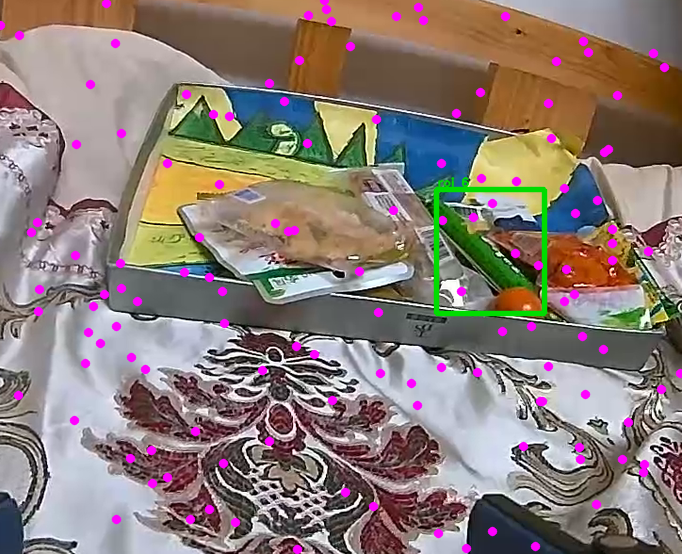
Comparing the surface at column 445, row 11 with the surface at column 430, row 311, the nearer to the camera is the surface at column 430, row 311.
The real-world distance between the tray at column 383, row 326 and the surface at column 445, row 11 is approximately 0.334 metres.
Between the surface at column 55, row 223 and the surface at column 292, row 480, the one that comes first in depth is the surface at column 292, row 480.
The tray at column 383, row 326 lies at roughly 0.400 metres from the camera.
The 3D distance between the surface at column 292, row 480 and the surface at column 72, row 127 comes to 0.327 metres.
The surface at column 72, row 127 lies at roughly 0.480 metres from the camera.
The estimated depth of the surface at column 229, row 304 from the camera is 0.387 metres.
